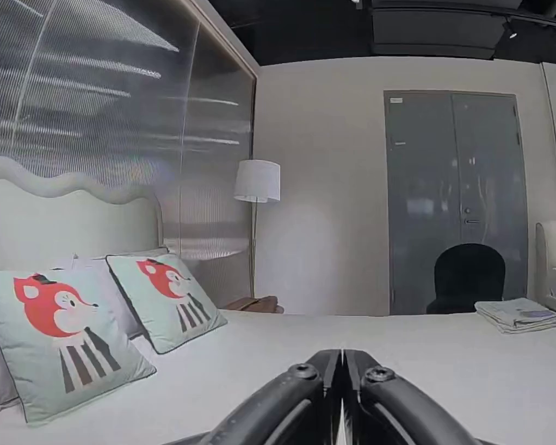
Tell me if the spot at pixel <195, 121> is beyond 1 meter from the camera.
yep

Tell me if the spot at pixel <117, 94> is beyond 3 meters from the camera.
nope

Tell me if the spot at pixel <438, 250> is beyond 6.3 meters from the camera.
nope

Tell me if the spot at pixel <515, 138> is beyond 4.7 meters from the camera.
nope

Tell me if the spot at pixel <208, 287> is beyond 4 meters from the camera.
nope

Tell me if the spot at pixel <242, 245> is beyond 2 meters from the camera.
yep

